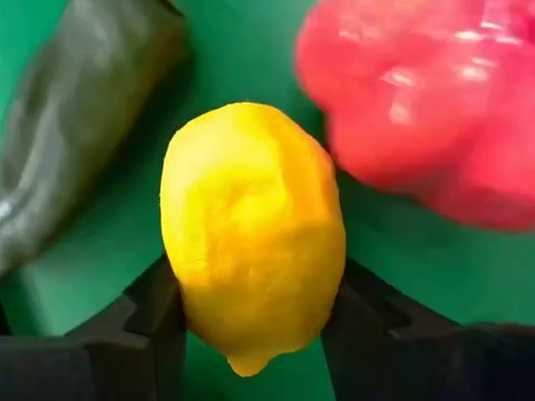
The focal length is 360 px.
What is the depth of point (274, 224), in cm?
7.5
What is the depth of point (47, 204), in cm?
10.0
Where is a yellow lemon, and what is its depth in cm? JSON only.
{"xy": [252, 232], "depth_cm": 7.6}
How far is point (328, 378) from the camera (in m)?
0.122
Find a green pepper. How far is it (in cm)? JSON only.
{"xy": [58, 145], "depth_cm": 9.6}
